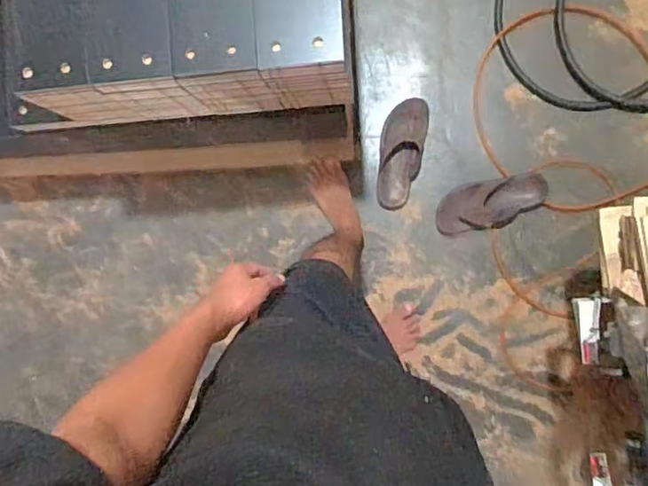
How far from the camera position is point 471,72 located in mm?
1398

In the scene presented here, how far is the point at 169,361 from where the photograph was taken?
509 millimetres

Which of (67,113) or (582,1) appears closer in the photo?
(67,113)

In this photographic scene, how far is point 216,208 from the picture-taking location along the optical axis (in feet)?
4.85

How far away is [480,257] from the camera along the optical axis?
4.615ft

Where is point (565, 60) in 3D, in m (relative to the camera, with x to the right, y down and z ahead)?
(0.555, -0.419, 1.372)

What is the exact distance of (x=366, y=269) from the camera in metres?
1.44

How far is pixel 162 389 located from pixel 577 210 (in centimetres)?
114.6

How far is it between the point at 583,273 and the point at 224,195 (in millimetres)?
866

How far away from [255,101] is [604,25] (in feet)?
2.84

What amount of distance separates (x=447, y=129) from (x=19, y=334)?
1.22 meters

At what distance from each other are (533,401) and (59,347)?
118.0 centimetres

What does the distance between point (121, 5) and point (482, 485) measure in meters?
0.83

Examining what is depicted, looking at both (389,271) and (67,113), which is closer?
(67,113)

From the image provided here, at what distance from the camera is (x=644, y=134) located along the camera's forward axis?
4.443 ft

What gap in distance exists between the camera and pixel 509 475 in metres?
1.43

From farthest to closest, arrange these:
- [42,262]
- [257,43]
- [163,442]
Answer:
[42,262], [257,43], [163,442]

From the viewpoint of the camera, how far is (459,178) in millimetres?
1397

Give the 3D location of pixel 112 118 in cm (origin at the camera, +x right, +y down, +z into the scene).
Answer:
(-39.8, -23.5, 112.4)

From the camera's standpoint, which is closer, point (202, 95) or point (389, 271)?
point (202, 95)

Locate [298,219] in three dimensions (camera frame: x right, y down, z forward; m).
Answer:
(-0.062, -0.058, 1.463)

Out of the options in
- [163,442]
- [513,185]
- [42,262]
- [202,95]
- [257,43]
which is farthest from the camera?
[42,262]

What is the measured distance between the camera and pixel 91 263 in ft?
5.01
